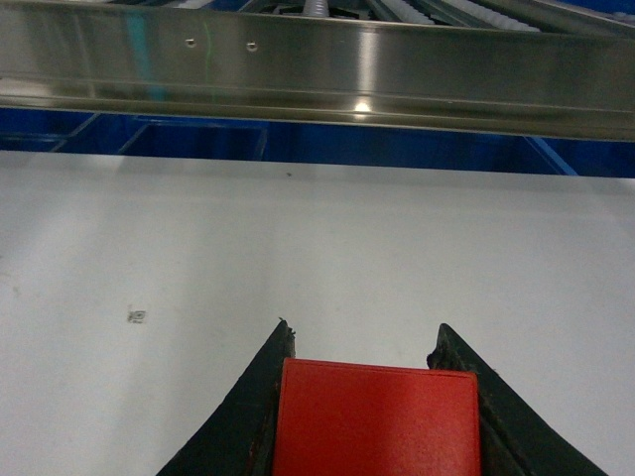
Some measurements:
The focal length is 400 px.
Seen from the camera, pixel (182, 108) lies at a depth of 17 inches.
Measured from the camera, the farther of pixel (46, 305) and pixel (404, 424) is pixel (46, 305).
Pixel (490, 209) appears at a camera distance of 19 inches.
Taking depth into account, the magnetic block at (377, 417) and pixel (538, 371) are 13 inches apart.
Between pixel (463, 383) and pixel (392, 293), the greater distance from the camera belongs to pixel (392, 293).
Measured from the camera, pixel (538, 371) is 13 inches away.
Between pixel (392, 293) and pixel (182, 108), the distance is 12 inches.
